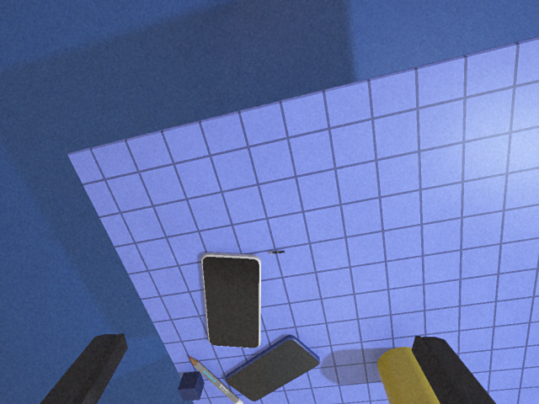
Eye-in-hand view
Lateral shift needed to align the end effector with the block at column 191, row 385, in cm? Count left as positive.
12.0

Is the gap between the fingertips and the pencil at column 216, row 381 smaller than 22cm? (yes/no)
no

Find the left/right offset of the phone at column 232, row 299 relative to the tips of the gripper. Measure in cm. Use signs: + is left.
5.0

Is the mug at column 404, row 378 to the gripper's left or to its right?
right

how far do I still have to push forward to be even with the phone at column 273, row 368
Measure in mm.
227

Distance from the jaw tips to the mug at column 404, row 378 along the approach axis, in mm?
182

